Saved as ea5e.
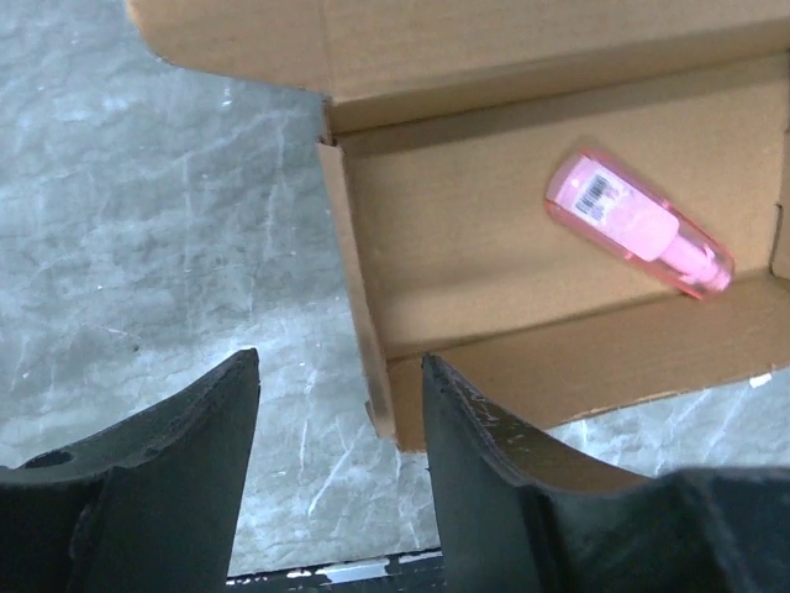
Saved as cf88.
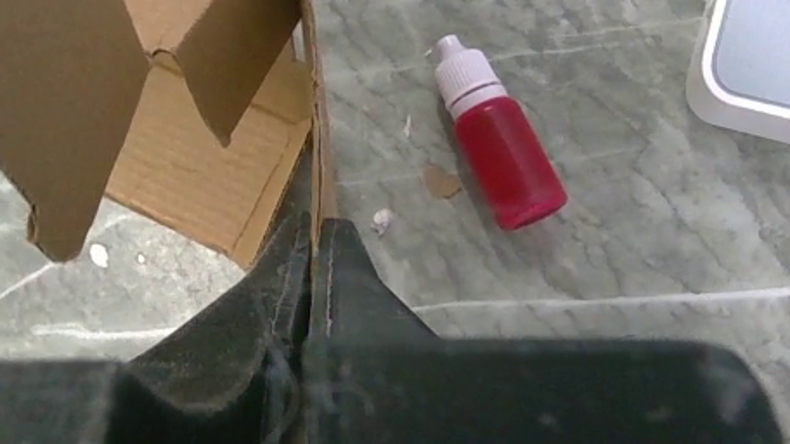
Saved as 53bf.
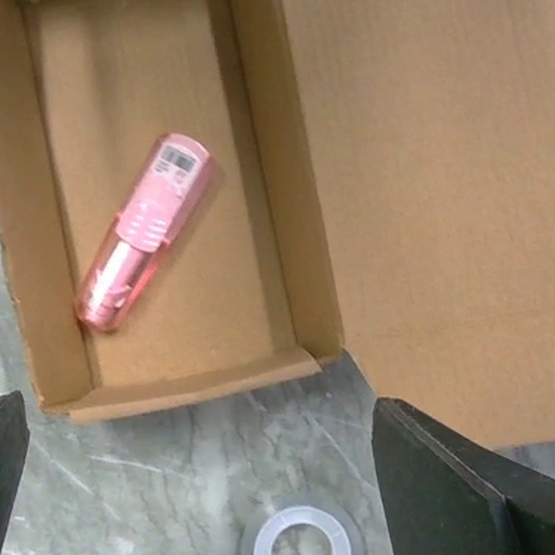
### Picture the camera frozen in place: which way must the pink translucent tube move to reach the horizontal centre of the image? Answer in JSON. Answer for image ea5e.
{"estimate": "left"}

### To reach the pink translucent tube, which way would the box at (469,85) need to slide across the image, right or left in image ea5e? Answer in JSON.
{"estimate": "right"}

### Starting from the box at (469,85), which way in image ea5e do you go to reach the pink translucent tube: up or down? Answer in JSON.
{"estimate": "down"}

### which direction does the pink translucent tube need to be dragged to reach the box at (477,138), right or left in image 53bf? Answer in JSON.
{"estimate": "right"}

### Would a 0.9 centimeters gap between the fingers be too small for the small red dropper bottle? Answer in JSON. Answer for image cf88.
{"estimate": true}

